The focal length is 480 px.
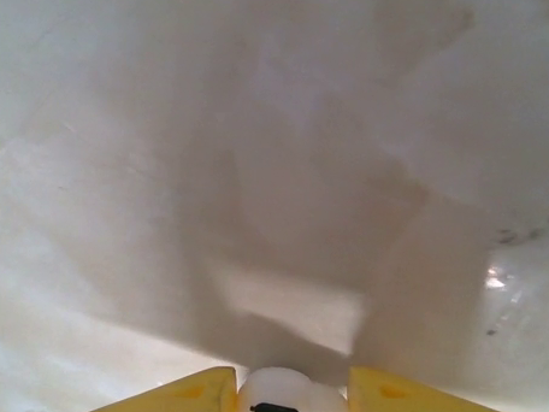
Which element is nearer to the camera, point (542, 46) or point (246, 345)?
point (542, 46)

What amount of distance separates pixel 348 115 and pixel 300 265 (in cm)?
2.9

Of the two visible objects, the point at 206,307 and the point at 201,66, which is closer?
the point at 201,66

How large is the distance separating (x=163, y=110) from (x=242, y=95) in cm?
1.4

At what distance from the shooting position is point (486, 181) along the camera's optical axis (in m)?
0.072

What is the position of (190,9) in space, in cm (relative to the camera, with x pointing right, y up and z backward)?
(-1.2, 2.8, -6.9)

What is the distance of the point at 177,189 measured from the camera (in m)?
0.083

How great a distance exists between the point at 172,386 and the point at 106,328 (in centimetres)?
3.0

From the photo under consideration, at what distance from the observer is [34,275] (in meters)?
0.100

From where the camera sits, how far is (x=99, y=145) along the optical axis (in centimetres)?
8.2

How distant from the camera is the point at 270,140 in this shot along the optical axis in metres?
0.076

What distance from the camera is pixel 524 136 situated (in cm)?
6.8

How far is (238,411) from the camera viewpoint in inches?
3.55

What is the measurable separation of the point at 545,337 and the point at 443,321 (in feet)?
0.060

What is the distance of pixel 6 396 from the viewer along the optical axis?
0.122 meters

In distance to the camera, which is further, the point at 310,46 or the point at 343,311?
the point at 343,311

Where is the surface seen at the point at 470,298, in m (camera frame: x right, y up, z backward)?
(0.034, -0.016, -0.082)

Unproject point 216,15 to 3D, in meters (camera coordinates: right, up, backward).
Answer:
(-0.008, 0.027, -0.068)

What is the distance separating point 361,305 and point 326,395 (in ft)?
0.068

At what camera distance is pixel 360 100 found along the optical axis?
70 mm
